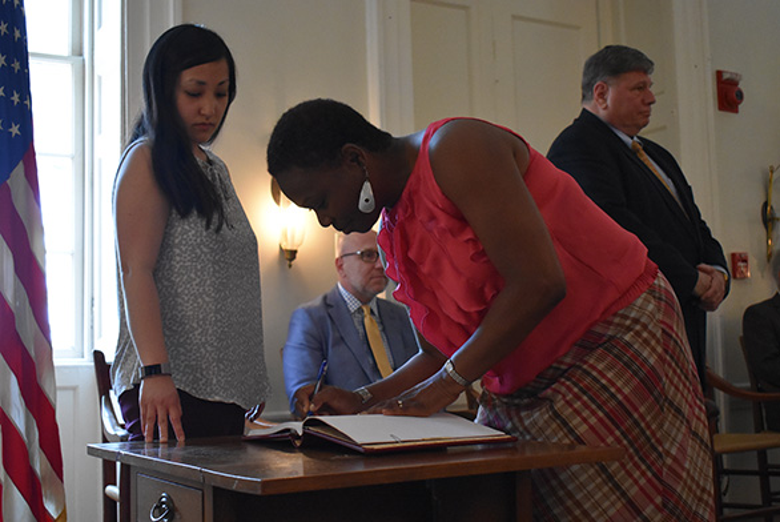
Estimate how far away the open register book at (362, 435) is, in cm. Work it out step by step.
Edges: (244, 438), (506, 433)
Real span ≈ 36.9 cm
Span in pixels = √((506 - 244)² + (438 - 433)²) = 262 px
Focal length ≈ 850 px
Distance from the camera = focal length × real span / span in pixels = 850 × 36.9 / 262 = 119.7 cm
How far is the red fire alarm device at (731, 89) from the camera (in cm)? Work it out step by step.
Edges: (729, 70), (731, 113)
Real span ≈ 24.8 cm
Span in pixels = √((731 - 729)² + (113 - 70)²) = 43 px
Distance from the camera = focal length × real span / span in pixels = 850 × 24.8 / 43 = 490.2 cm
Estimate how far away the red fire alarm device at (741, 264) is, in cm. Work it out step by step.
Edges: (740, 251), (740, 280)
Real span ≈ 16.6 cm
Span in pixels = 280 - 251 = 29 px
Distance from the camera = focal length × real span / span in pixels = 850 × 16.6 / 29 = 486.6 cm
